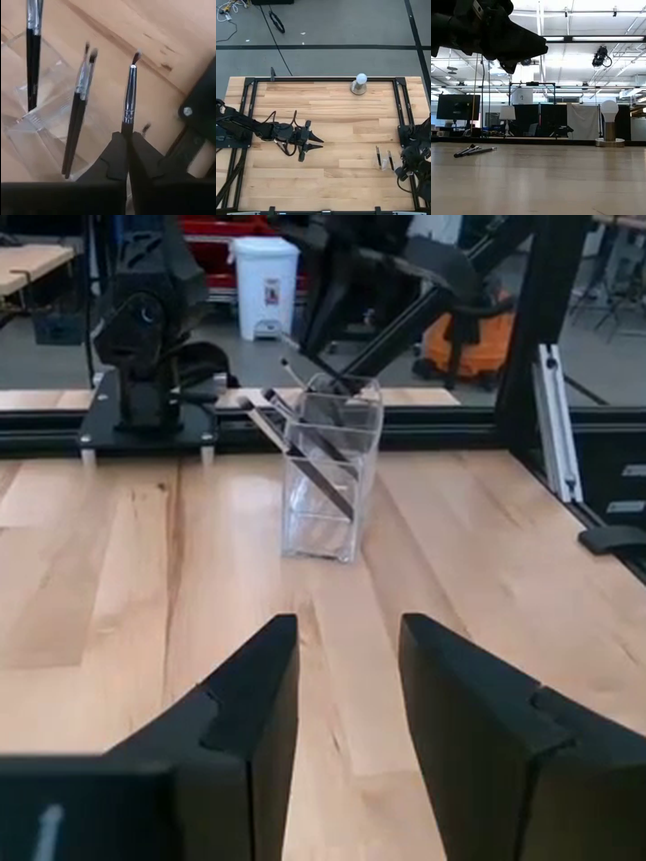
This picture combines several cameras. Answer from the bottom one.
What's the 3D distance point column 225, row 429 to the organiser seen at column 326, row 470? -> About 7.1 inches.
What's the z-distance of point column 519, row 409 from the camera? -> About 22.9 inches.
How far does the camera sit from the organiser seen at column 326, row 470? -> About 16.3 inches.
